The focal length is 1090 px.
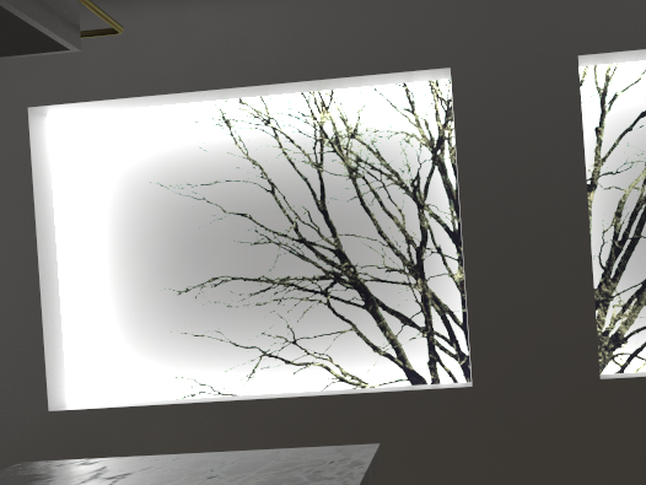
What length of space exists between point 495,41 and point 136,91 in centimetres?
145

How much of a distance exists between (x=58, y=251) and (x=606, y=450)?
8.27ft

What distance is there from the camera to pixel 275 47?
14.5 feet

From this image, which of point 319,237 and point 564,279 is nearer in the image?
point 564,279

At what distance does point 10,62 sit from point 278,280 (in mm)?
1446

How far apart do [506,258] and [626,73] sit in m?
1.03

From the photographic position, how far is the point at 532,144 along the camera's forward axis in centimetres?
428

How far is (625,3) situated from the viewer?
4260mm

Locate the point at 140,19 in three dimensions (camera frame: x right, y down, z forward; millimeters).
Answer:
(-743, -908, 4490)

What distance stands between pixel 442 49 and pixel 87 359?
2.07 meters

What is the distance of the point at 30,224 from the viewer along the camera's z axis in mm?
4508

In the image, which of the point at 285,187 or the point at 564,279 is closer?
the point at 564,279

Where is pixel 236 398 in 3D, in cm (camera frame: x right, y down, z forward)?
(-36, 64, 446)

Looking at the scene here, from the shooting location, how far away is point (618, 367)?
15.1 ft

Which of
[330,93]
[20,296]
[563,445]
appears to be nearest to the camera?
[563,445]

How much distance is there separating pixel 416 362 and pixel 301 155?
1037 mm

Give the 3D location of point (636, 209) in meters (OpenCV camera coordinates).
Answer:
(1.32, -0.14, 4.62)

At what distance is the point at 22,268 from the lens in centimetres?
450

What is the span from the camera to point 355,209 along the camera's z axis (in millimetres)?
4762

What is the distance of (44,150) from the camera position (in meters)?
4.68

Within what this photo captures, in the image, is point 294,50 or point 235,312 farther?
point 235,312

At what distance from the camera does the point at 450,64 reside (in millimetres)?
4330

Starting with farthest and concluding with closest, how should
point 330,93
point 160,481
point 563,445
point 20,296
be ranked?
point 330,93 → point 20,296 → point 563,445 → point 160,481
